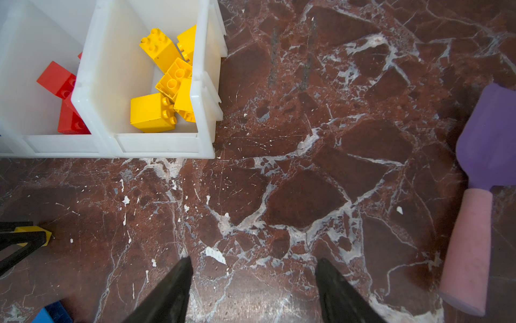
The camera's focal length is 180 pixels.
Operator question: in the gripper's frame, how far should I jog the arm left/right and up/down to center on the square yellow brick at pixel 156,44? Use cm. left: 11.4 and up: 10.8
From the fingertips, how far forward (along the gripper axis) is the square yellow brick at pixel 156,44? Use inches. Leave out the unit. 8.0
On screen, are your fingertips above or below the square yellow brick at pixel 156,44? below
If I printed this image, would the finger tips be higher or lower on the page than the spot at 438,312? higher
